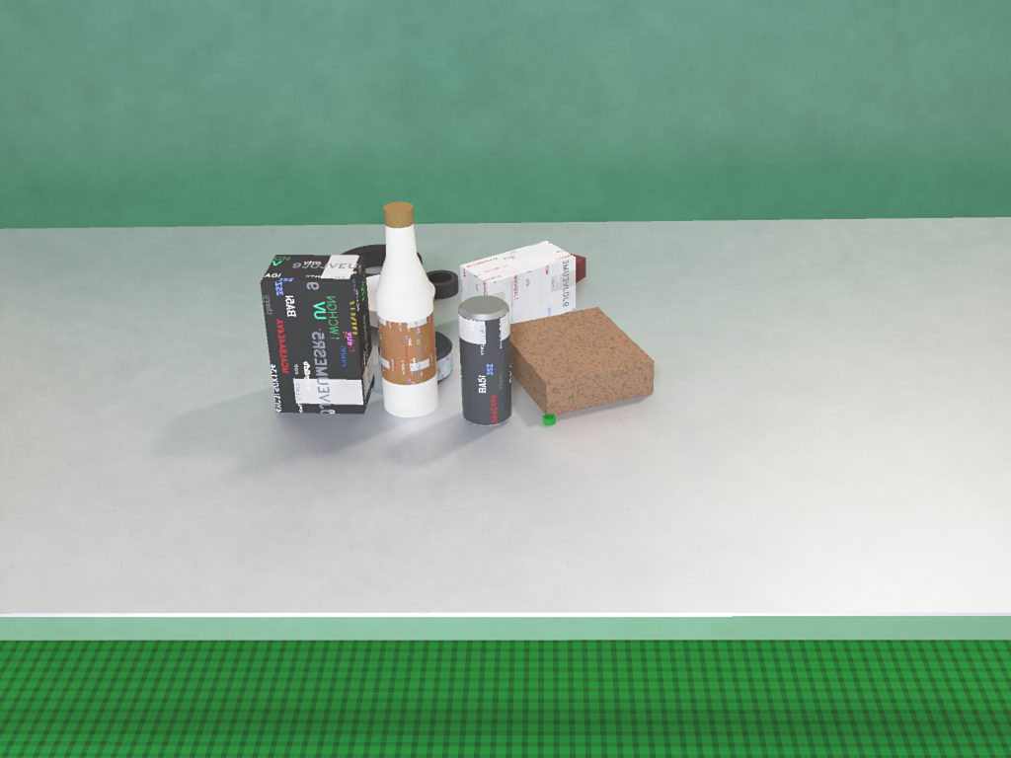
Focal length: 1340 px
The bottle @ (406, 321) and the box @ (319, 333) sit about 0.10 meters from each other.
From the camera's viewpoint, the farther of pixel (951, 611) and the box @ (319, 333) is the box @ (319, 333).
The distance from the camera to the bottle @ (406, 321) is 1.39 meters.
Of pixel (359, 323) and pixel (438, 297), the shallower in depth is pixel (359, 323).
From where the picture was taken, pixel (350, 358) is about 1.42 meters away.
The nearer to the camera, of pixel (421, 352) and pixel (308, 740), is pixel (421, 352).
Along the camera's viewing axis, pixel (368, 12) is 1.94 meters out.
